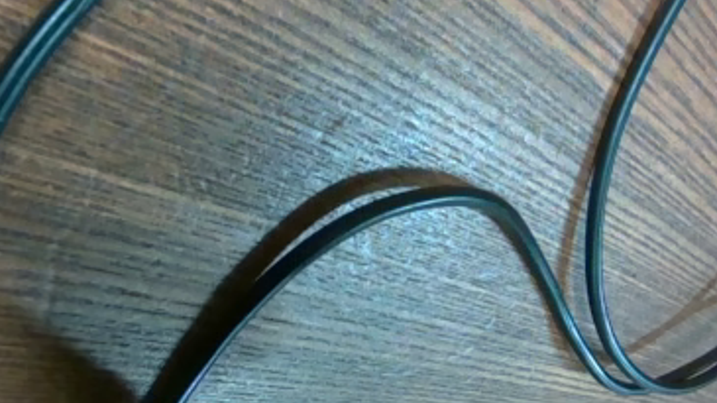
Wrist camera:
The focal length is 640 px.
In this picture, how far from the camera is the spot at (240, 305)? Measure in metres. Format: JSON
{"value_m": 0.097}
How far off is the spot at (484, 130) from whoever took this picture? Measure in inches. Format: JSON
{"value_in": 4.5}
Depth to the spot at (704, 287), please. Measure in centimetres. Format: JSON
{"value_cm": 19.3}
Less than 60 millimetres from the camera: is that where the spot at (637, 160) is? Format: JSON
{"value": false}
